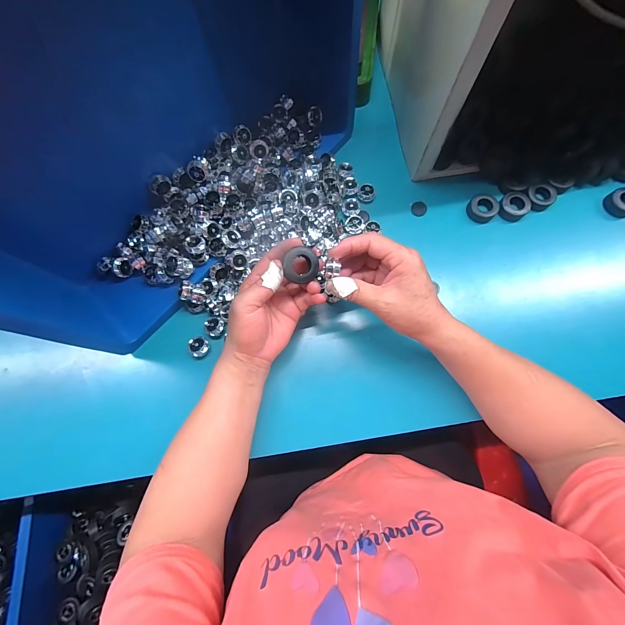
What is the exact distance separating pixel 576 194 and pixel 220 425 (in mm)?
562

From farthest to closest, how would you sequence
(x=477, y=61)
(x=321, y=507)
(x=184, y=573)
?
(x=321, y=507) → (x=477, y=61) → (x=184, y=573)

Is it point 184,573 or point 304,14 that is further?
point 304,14

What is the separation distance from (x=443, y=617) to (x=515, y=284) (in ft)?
1.163

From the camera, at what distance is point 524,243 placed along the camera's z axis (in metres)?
0.397

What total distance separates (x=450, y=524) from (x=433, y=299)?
18.6 cm

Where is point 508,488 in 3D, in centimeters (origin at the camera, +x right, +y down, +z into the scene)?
(38.7, 34.7, 57.3)

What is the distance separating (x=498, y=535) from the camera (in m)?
0.226

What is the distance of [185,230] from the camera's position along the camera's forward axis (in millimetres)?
375

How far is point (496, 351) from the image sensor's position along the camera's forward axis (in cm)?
28.3

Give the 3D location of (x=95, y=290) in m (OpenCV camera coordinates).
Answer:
(-0.278, -0.028, 0.373)

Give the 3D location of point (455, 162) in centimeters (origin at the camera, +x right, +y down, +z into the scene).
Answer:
(20.3, -21.3, 41.2)

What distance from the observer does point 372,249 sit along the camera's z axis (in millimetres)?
276

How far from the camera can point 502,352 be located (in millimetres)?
286

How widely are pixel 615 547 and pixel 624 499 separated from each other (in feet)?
0.117

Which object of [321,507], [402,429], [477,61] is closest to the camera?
[477,61]

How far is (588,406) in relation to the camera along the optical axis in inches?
10.89

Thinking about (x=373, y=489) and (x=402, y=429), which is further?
(x=402, y=429)

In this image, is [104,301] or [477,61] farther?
[104,301]

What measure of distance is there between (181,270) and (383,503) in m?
0.337

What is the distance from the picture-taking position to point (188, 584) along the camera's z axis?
238 millimetres

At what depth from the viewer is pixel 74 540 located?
0.503 metres

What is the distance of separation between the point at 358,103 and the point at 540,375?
0.461 meters
